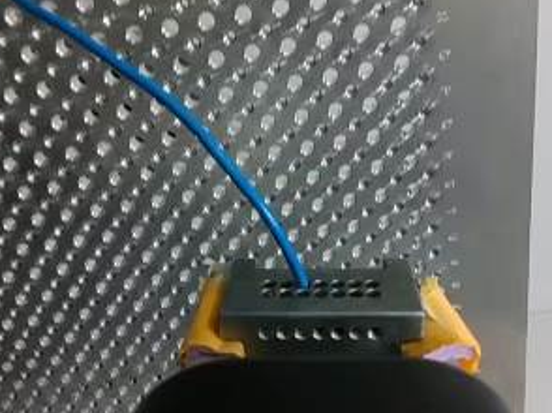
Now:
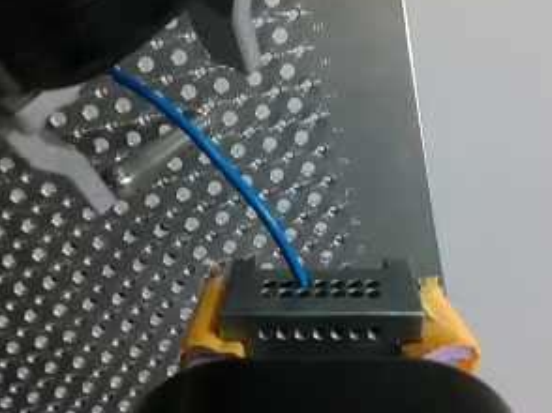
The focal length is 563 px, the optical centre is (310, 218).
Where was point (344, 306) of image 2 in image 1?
moved
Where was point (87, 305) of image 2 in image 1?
[108, 81]
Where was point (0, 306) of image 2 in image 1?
[7, 78]
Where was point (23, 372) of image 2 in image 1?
[41, 160]
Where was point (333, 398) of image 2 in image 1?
on the gripper
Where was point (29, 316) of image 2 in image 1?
[41, 92]
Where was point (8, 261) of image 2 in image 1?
[11, 21]
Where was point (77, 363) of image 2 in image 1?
[102, 151]
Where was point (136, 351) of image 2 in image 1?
[167, 140]
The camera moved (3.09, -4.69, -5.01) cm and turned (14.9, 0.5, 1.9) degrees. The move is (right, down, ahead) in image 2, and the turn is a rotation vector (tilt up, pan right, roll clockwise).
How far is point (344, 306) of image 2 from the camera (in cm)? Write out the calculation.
Match in image 1: it moved, so can't triangulate
Estimated depth ~ 12.2 cm
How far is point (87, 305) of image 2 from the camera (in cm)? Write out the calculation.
Match in image 1: (108, 81)
Lens distortion: small
Without the rotation = (108, 81) rotated by (-14.9, -0.5, -1.9) degrees = (106, 236)
Parallax in y = 236 - 305 = -69 px
Pixels from centre = 236 - 218 = 18 px
Depth = (focal length * move down - pixels from centre * move ahead) / parallax = (563 * (-4.69) - 18 * (-5.01)) / (-69) = (-2640.47 - (-90.18)) / (-69) = -2550.29 / (-69) = 37.0 cm
